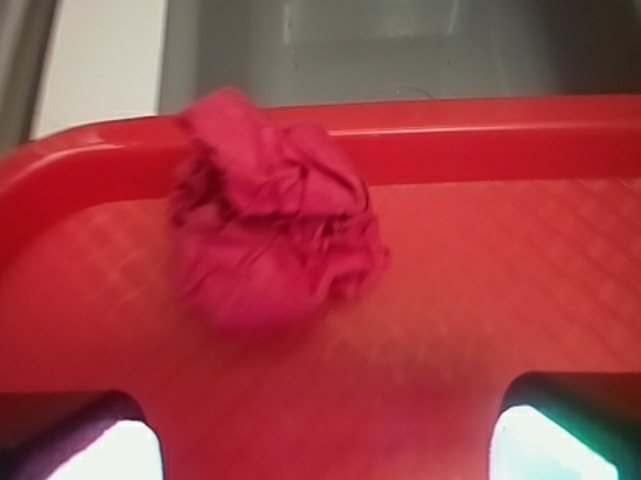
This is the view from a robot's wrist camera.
Prompt: Looking at this photo, what's the depth of the point at (318, 386)?
Response: 10.9 cm from the camera.

Prompt: the camera and the point at (378, 471) more than 7 cm apart? (Y/N)
Response: Y.

Prompt: What distance is the point at (42, 224) from the camera at?
Response: 12.4 cm.

